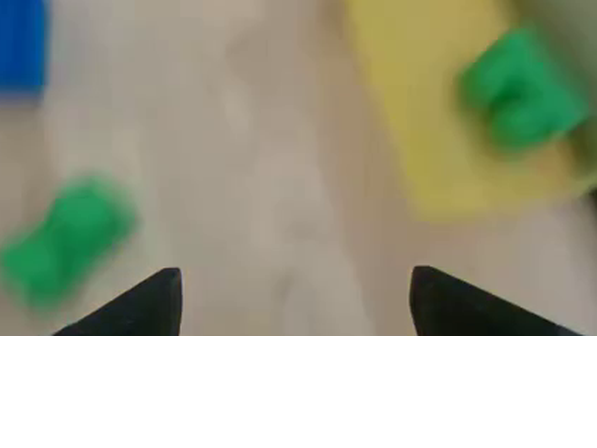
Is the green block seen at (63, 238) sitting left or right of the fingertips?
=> left
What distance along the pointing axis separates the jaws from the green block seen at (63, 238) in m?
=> 0.089 metres
